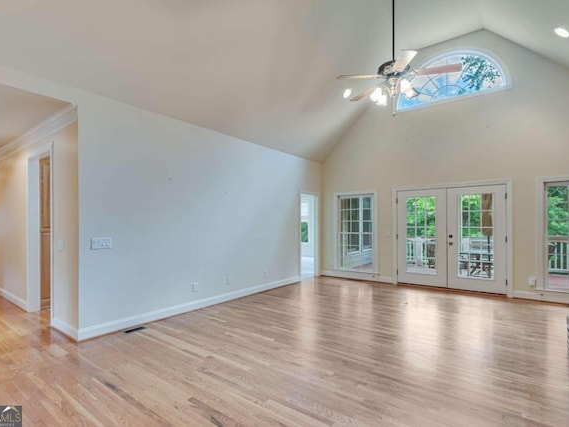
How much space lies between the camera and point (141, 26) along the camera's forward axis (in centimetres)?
298

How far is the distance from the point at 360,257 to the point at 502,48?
186 inches

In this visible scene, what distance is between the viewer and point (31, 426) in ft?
6.49

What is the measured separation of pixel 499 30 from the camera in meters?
5.33

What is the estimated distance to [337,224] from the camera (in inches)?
294

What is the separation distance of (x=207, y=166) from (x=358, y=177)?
364 centimetres

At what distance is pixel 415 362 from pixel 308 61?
405cm

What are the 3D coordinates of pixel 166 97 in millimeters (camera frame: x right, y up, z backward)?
(-1515, 1486, -3959)

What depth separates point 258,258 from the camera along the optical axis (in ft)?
19.1

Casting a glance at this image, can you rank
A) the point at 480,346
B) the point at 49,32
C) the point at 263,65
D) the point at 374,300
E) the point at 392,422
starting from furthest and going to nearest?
the point at 374,300 → the point at 263,65 → the point at 480,346 → the point at 49,32 → the point at 392,422

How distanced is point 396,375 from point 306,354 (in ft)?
2.77

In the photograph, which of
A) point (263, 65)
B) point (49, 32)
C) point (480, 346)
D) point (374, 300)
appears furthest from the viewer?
point (374, 300)

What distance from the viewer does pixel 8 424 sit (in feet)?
6.70

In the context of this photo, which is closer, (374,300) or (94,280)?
(94,280)

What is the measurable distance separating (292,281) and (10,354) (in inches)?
183

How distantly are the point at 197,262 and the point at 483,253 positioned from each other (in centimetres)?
506

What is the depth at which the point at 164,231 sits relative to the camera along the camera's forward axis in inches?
166

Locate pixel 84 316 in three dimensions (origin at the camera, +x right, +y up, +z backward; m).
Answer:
(-2.22, -1.14, -3.41)

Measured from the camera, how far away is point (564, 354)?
3.08 metres

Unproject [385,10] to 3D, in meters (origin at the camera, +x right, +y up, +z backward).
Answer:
(1.50, 3.02, -4.66)

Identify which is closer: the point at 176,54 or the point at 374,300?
the point at 176,54

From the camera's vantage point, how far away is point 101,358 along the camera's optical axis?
9.71 feet

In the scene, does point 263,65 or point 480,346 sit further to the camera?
point 263,65
